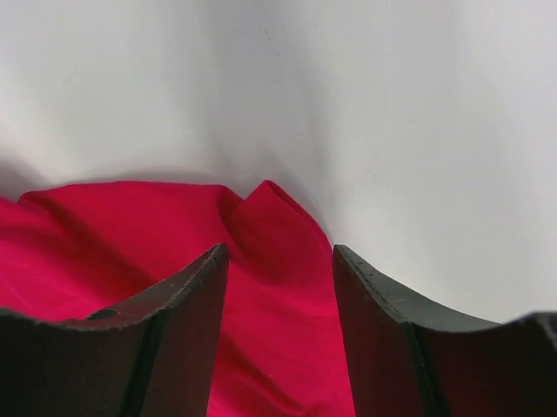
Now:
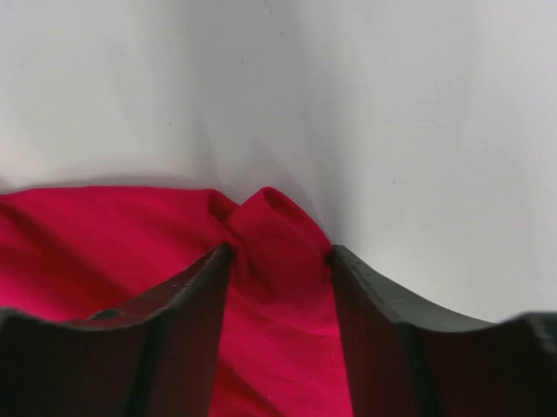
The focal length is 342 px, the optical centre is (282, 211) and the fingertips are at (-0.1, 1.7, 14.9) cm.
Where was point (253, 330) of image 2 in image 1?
[257, 307]
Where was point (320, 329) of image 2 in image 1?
[317, 309]
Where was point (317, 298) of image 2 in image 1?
[315, 282]
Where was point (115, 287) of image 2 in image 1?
[137, 268]
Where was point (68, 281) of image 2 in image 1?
[97, 264]
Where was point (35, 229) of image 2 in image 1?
[70, 218]
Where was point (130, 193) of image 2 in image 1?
[153, 185]
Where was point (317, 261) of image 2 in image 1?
[314, 248]
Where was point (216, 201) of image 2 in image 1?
[223, 195]
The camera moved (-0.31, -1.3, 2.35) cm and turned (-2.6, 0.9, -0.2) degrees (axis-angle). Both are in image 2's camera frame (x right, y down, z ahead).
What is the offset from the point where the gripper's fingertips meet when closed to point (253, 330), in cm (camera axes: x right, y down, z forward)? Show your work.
Match in image 1: (257, 307)
Lens distortion: small
With the camera's turn undone = (257, 307) rotated by (2.6, -0.9, 0.2) degrees = (252, 290)
Disparity in y = 290 - 330 = -40 px
Pixels from centre = 290 - 211 = 79 px
Depth = (focal length * move down - pixels from centre * move ahead) / disparity = (342 * (-1.3) - 79 * 2.35) / (-40) = (-444.6 - 185.65) / (-40) = -630.25 / (-40) = 15.8 cm
Right of the camera = (x - centre x) * depth / focal length = (253 - 282) * 15.8 / 342 = -1.3 cm
Down from the camera = (y - centre y) * depth / focal length = (330 - 211) * 15.8 / 342 = 5.5 cm
From the fingertips = (right, down, depth) - fingertips = (-1.3, 5.5, 15.8) - (-0.1, 1.7, 14.9) = (-1.2, 3.8, 0.9) cm
Between the fingers? no
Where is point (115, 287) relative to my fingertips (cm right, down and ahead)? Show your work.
Match in image 1: (137, 268)
Lens distortion: small
With the camera's turn undone = (137, 268) rotated by (2.6, -0.9, 0.2) degrees = (131, 252)
Disparity in y = 252 - 287 = -35 px
Pixels from centre = 252 - 211 = 41 px
Depth = (focal length * move down - pixels from centre * move ahead) / disparity = (342 * (-1.3) - 41 * 2.35) / (-35) = (-444.6 - 96.35) / (-35) = -540.95 / (-35) = 15.5 cm
Right of the camera = (x - centre x) * depth / focal length = (115 - 282) * 15.5 / 342 = -7.6 cm
Down from the camera = (y - centre y) * depth / focal length = (287 - 211) * 15.5 / 342 = 3.4 cm
From the fingertips = (right, down, depth) - fingertips = (-7.6, 3.4, 15.5) - (-0.1, 1.7, 14.9) = (-7.5, 1.7, 0.6) cm
Between the fingers? no
